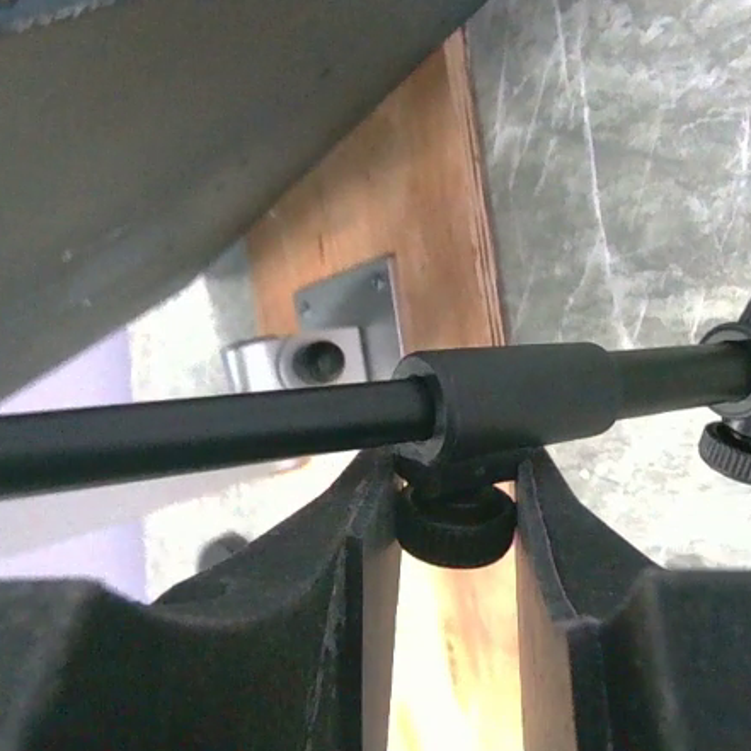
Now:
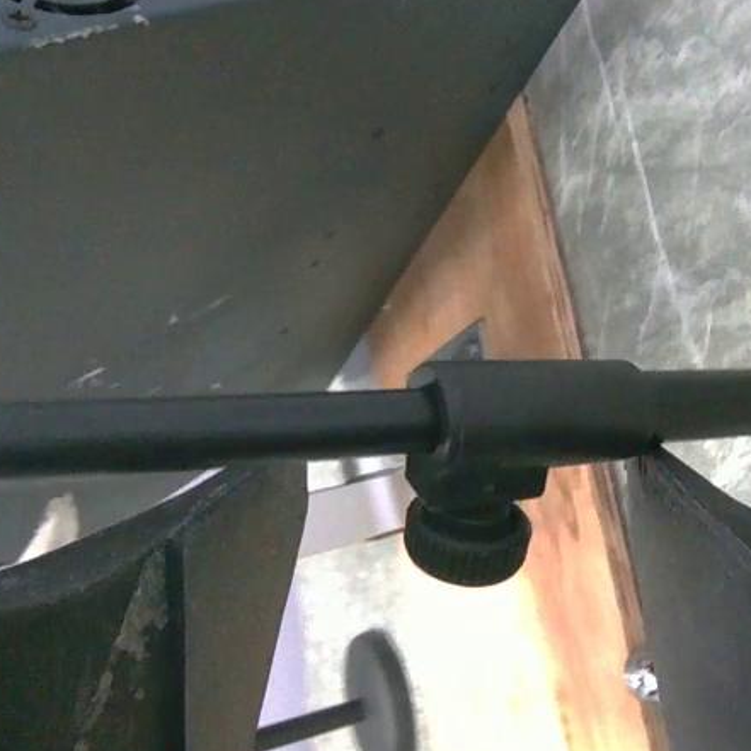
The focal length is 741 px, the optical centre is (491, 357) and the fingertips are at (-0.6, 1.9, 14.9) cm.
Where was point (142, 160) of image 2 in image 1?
[92, 123]
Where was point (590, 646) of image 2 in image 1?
[482, 586]
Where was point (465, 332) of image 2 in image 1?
[370, 265]
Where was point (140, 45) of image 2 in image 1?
[134, 17]
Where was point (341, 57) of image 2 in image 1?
[321, 9]
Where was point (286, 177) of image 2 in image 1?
[226, 119]
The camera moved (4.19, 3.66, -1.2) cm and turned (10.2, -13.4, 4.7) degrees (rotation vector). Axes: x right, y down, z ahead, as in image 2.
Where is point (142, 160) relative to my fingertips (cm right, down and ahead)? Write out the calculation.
Match in image 1: (92, 123)
Lens distortion: small
Corrected for the turn = (92, 123) rotated by (-10.2, 13.4, -4.7) degrees = (293, 299)
Parallax in x = 293 - 142 = 151 px
Pixels from centre = 293 - 491 = -198 px
Depth = (focal length * move right - pixels from centre * move ahead) / parallax = (741 * 4.19 - (-198) * (-1.2)) / 151 = (3104.79 - 237.6) / 151 = 2867.19 / 151 = 19.0 cm
Right of the camera = (x - centre x) * depth / focal length = (142 - 491) * 19.0 / 741 = -8.9 cm
Down from the camera = (y - centre y) * depth / focal length = (160 - 357) * 19.0 / 741 = -5.1 cm
From the fingertips = (right, down, depth) - fingertips = (-8.9, -5.1, 19.0) - (-0.6, 1.9, 14.9) = (-8.3, -7.0, 4.1) cm
Between the fingers? no
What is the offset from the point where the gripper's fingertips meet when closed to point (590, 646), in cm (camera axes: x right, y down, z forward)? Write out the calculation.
Match in image 1: (482, 586)
Lens distortion: small
Corrected for the turn = (482, 586) rotated by (-10.2, 13.4, -4.7) degrees = (692, 743)
Parallax in x = 692 - 590 = 102 px
Pixels from centre = 692 - 491 = 201 px
Depth = (focal length * move right - pixels from centre * move ahead) / parallax = (741 * 4.19 - 201 * (-1.2)) / 102 = (3104.79 - (-241.2)) / 102 = 3345.99 / 102 = 32.8 cm
Right of the camera = (x - centre x) * depth / focal length = (590 - 491) * 32.8 / 741 = 4.4 cm
Down from the camera = (y - centre y) * depth / focal length = (646 - 357) * 32.8 / 741 = 12.8 cm
From the fingertips = (right, down, depth) - fingertips = (4.4, 12.8, 32.8) - (-0.6, 1.9, 14.9) = (5.0, 10.9, 17.9) cm
Between the fingers? no
